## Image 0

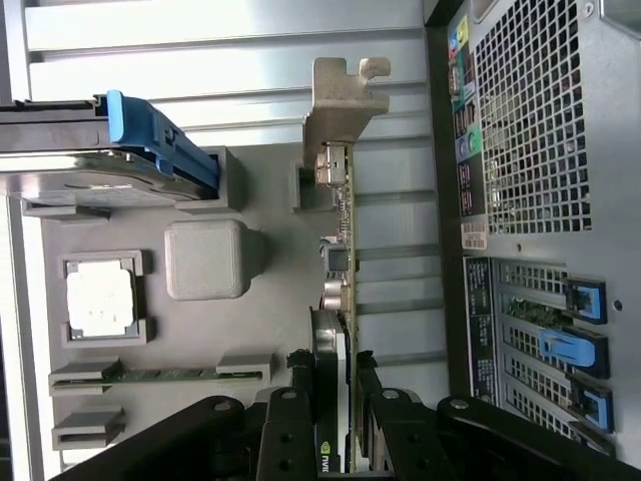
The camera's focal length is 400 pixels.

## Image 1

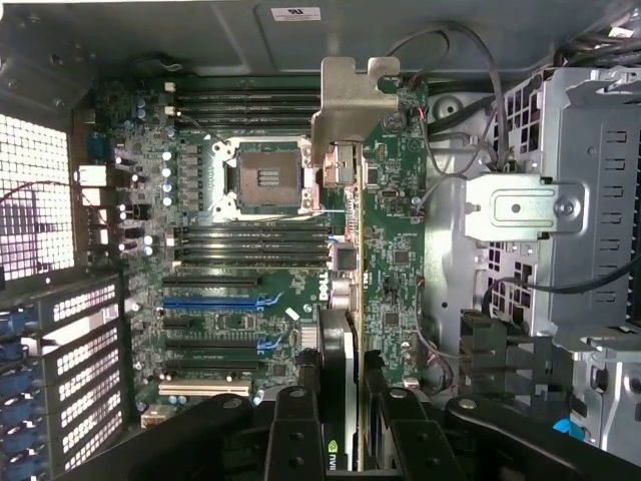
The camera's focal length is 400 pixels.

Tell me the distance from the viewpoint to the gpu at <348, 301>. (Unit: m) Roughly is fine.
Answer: 0.16 m
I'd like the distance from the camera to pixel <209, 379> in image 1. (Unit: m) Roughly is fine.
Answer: 0.38 m
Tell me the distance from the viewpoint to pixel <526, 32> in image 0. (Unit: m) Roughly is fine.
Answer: 0.18 m
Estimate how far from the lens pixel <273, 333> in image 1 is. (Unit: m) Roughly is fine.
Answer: 0.38 m
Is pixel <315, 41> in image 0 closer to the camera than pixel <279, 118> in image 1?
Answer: yep
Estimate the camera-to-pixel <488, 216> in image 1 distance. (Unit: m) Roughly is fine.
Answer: 0.28 m
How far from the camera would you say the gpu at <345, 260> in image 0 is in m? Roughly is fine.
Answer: 0.15 m
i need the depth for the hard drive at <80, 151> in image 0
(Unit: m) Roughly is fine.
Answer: 0.13 m
